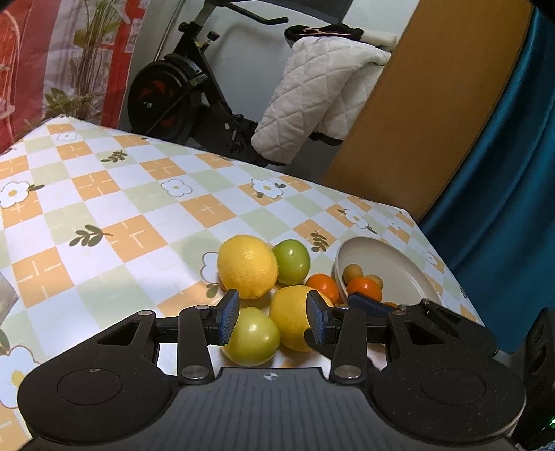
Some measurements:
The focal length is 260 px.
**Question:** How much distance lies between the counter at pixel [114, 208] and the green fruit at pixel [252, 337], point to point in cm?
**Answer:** 21

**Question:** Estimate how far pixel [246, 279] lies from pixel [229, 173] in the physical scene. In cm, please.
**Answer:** 25

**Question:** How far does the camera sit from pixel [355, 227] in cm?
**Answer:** 45

